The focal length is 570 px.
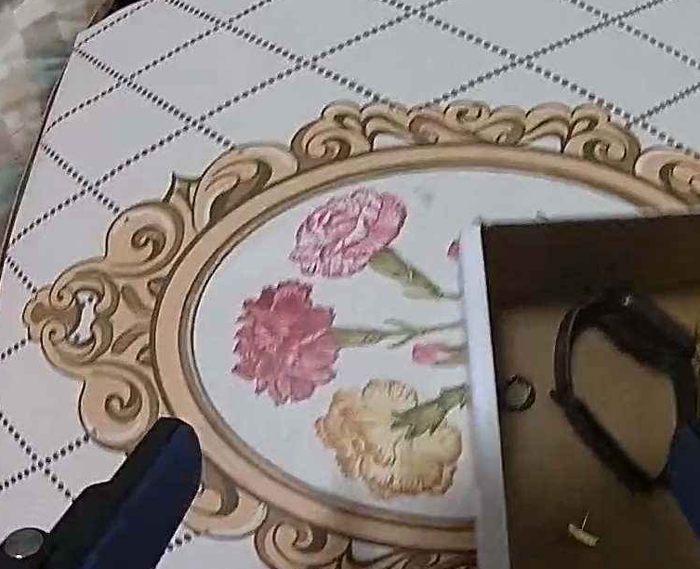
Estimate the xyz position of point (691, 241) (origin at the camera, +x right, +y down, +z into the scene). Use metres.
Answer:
(0.110, -0.013, 0.161)

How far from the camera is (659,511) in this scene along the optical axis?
0.178 metres

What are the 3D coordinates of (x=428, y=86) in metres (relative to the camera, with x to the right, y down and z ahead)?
(0.035, -0.093, 0.255)

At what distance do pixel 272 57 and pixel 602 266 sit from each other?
19.4 cm

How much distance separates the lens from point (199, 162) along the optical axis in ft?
0.854

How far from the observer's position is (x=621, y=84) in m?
0.241

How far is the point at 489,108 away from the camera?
0.808ft

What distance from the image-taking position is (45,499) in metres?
0.218

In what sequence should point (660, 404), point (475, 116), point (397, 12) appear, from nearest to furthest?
1. point (660, 404)
2. point (475, 116)
3. point (397, 12)

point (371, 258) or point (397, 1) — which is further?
point (397, 1)

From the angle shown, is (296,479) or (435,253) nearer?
(296,479)

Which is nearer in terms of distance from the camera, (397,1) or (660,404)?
(660,404)

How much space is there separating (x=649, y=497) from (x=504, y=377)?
0.242ft

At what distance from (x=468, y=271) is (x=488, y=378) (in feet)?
0.096

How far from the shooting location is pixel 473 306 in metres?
0.146

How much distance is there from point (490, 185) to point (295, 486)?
5.74 inches

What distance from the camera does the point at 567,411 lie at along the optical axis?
18.4 cm

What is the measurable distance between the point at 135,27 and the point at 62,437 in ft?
0.761

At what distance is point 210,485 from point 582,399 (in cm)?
14.7

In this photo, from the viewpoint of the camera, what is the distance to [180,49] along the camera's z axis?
0.288 meters

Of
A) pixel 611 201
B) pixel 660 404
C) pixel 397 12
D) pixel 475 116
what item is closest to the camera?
pixel 660 404

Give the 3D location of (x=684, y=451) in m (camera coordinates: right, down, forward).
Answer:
(0.063, 0.033, 0.092)

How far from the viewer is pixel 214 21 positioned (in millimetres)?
292
